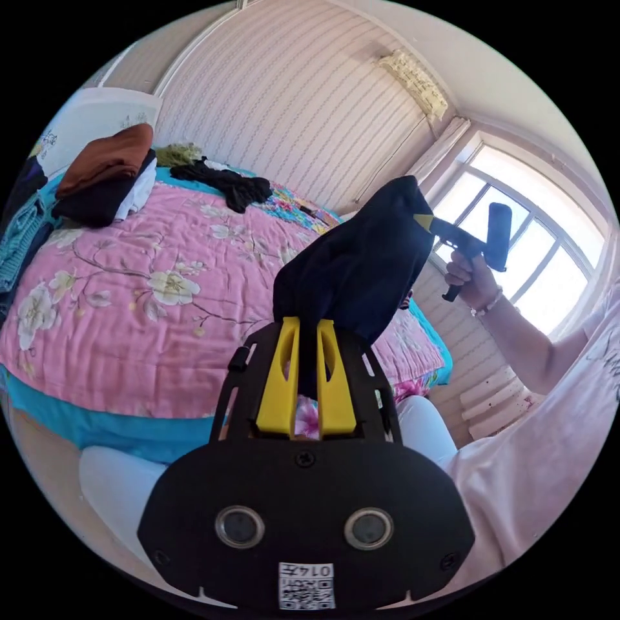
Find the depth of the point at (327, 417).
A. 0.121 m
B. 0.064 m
B.
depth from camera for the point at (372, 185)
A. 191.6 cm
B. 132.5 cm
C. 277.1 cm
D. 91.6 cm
A.
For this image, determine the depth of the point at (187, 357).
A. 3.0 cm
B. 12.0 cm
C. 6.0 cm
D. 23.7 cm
D.
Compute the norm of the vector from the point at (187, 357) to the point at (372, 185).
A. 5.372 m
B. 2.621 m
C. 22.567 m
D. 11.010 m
B.
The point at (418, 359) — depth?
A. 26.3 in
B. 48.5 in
A.
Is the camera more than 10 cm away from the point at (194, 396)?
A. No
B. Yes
B.
